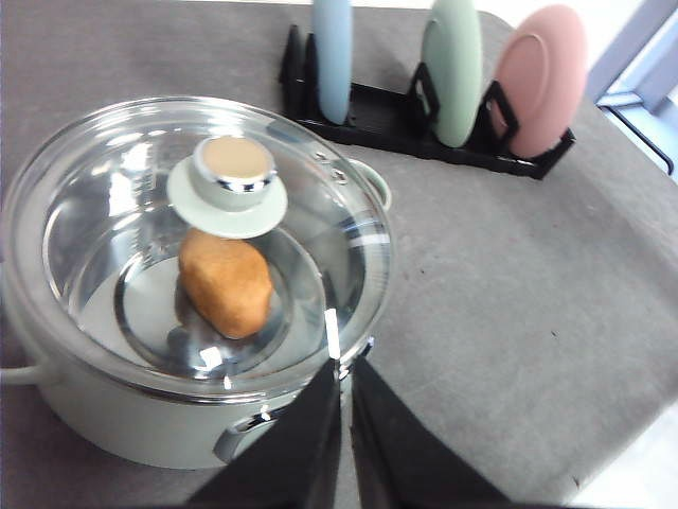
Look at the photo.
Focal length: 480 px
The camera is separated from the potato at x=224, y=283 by 0.337 m.
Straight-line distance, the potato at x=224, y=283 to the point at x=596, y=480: 0.395 m.
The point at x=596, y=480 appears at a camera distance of 0.458 m.
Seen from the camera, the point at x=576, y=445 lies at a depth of 0.475 m.
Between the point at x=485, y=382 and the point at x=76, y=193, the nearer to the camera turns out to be the point at x=76, y=193.
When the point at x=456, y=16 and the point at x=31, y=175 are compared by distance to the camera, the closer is the point at x=31, y=175.
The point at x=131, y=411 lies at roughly 0.258 m from the camera.
